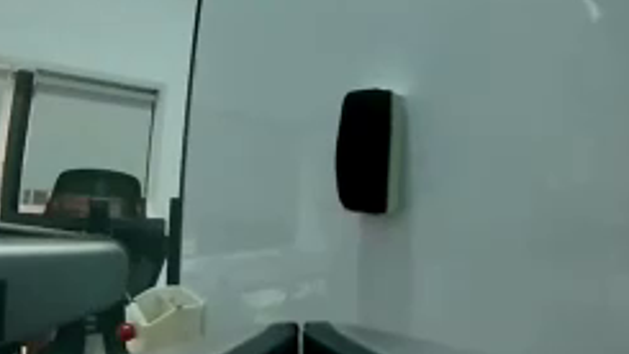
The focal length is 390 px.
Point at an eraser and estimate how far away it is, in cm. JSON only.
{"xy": [363, 155], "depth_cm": 34.9}
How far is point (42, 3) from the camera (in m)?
1.881
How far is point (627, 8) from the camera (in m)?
0.203
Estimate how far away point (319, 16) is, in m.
0.451
